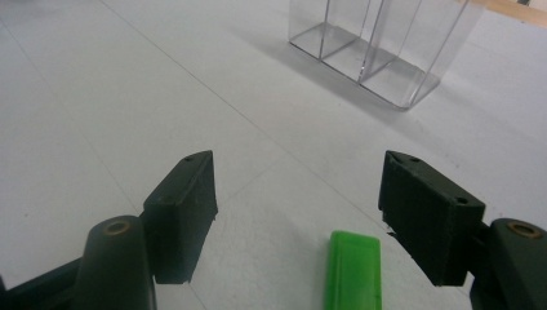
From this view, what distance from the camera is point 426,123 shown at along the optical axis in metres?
0.203

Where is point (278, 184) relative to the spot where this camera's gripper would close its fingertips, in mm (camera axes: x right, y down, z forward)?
(-6, 11, 60)

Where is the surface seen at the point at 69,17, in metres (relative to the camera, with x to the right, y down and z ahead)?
(-0.214, -0.144, 0.292)

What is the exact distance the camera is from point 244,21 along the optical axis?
28.9 centimetres

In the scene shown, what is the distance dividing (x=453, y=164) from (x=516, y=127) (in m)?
0.068

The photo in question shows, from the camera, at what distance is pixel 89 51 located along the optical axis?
0.257 m

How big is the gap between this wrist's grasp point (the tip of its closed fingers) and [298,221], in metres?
0.055

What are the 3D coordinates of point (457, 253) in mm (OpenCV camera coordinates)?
(46, 25, 69)

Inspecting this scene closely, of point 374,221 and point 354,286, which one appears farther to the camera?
point 374,221

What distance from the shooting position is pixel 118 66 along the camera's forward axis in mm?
243

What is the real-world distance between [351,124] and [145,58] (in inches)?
7.44

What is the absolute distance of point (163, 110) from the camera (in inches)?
8.27

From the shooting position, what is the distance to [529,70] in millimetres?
242

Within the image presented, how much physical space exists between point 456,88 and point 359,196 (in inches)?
5.48

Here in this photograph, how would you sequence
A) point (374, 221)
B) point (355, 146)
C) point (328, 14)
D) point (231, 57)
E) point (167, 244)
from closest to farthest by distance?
point (167, 244) → point (374, 221) → point (355, 146) → point (328, 14) → point (231, 57)

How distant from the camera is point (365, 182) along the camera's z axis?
0.173 meters

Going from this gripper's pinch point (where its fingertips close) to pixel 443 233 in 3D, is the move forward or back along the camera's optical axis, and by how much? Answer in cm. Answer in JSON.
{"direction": "back", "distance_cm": 4.2}

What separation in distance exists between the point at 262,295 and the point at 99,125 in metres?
0.163

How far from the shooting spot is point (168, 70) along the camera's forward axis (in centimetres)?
24.0

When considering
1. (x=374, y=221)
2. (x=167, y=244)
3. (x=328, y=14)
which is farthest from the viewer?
(x=328, y=14)

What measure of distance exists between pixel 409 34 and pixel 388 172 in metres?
0.120

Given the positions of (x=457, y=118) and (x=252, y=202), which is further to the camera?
(x=457, y=118)

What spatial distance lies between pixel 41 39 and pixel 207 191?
29.4cm

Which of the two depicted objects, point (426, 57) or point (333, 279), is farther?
point (426, 57)

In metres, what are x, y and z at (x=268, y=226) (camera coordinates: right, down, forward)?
(-0.002, 0.040, 0.156)

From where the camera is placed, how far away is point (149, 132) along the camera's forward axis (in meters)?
0.197

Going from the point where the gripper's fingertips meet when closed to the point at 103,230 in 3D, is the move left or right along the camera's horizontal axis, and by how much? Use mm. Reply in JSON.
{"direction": "left", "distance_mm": 48}
